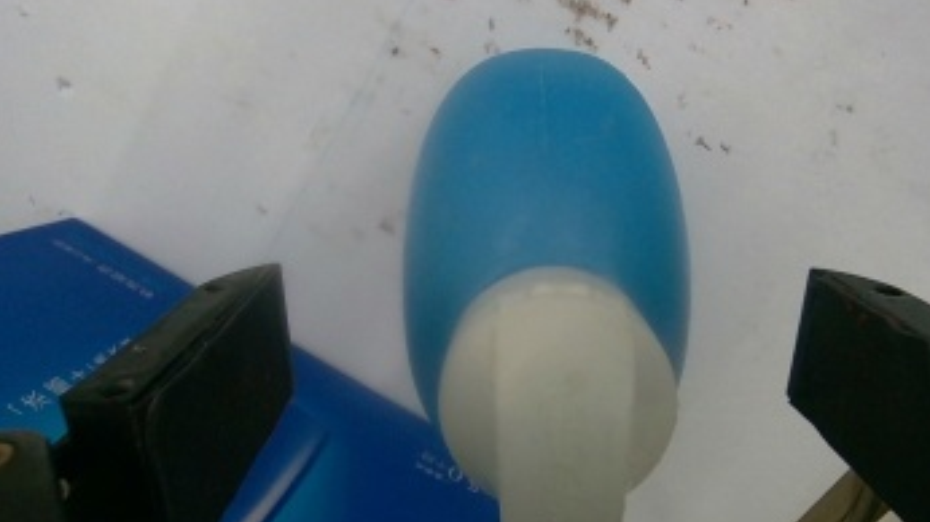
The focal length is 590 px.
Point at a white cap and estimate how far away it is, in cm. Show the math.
Location: (557, 415)
Endpoints: (487, 292), (624, 505)
Apparent span = √((624 − 487)² + (505 − 292)²) = 253 px
Actual span ≈ 3.3 cm
Distance from the camera = focal length × actual span ÷ apparent span = 590 × 3.3 ÷ 253 = 7.7 cm
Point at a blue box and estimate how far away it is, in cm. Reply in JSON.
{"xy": [30, 334], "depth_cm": 19.9}
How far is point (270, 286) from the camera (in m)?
0.093
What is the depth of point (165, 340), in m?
0.073
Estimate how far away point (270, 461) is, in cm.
21.3
